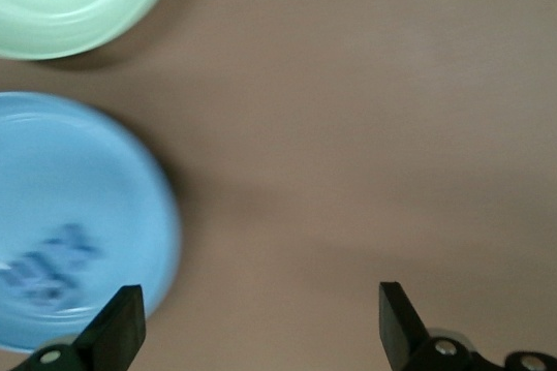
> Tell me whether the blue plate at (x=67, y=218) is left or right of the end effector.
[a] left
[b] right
[a]
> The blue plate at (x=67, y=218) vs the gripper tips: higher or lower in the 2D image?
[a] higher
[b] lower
[a]
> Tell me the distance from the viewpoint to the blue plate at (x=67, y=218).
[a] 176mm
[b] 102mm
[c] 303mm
[c]
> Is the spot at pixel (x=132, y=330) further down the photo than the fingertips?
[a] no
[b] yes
[b]
